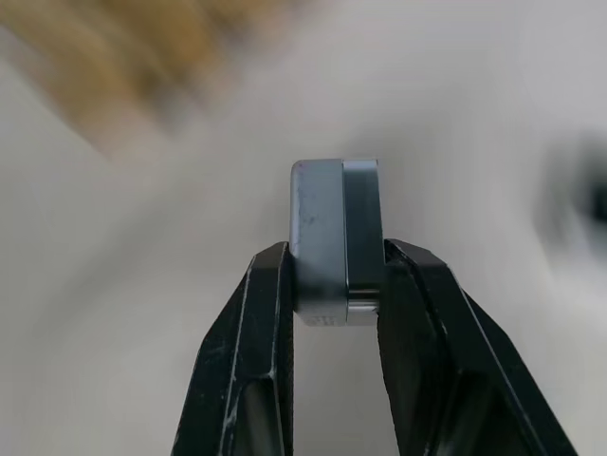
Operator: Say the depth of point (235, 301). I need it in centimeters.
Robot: 6.9 cm
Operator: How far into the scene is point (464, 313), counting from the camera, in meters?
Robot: 0.063 m
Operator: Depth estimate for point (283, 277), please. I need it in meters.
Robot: 0.075 m
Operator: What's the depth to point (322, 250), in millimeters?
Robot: 85 mm
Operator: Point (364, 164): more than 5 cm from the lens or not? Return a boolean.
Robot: true
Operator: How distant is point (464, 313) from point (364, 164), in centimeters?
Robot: 4.3 cm
